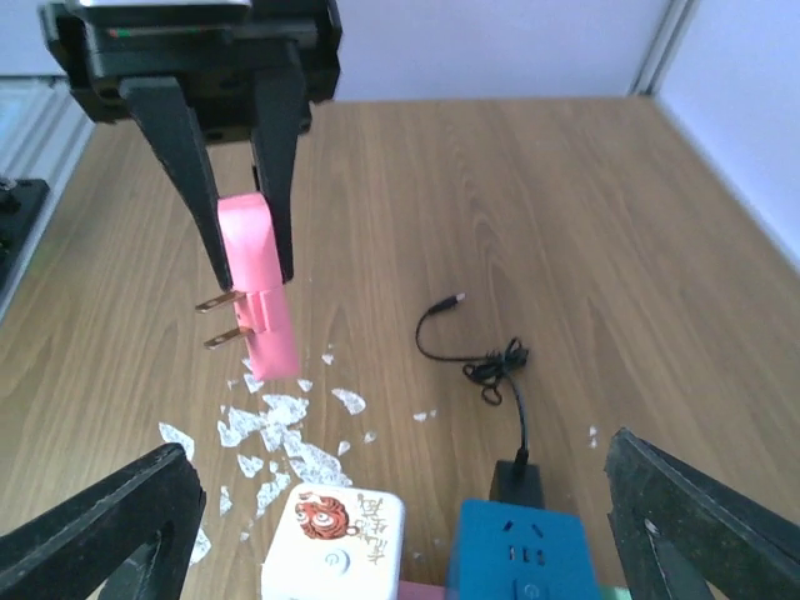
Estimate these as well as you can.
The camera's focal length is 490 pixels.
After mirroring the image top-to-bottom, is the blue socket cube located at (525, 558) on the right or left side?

right

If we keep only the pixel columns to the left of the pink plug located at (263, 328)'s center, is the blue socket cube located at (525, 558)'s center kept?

no

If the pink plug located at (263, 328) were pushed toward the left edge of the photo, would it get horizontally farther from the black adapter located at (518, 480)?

yes

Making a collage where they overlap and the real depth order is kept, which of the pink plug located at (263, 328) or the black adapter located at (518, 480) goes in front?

the pink plug

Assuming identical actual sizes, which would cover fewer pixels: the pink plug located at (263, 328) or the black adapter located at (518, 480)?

the black adapter

